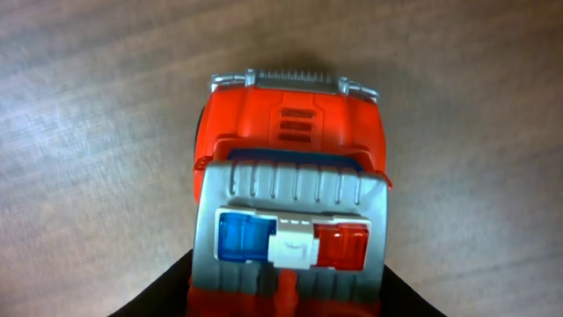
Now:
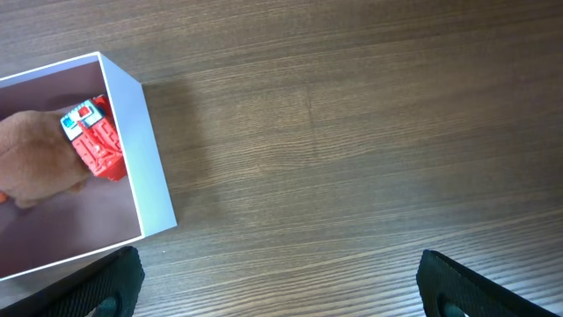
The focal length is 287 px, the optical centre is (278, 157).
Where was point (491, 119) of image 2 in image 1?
out of view
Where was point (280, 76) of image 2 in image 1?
[137, 103]
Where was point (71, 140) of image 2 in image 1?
out of view
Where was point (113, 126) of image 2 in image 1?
out of view
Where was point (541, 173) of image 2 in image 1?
out of view
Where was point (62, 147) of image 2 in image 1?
out of view
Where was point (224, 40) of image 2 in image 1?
out of view
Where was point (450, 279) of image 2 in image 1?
on the gripper
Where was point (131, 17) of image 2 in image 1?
out of view
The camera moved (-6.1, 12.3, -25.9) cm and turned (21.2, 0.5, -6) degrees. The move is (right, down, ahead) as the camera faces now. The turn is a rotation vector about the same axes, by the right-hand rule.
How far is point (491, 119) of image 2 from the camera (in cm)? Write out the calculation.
Match in image 1: out of view, so can't triangulate
Depth ~ 37.5 cm
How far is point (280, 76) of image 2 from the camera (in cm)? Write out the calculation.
Match in image 1: (137, 103)
Lens distortion: small
Without the rotation = (137, 103) rotated by (-21.2, -0.5, 6) degrees = (136, 196)
Shift in x = 136 - 280 = -144 px
Pixels from centre = 136 - 278 = -142 px
Depth = (focal length * move right - pixels from centre * move ahead) / shift = (287 * (-6.1) - (-142) * (-25.9)) / (-144) = (-1750.7 - 3677.8) / (-144) = -5428.5 / (-144) = 37.7 cm
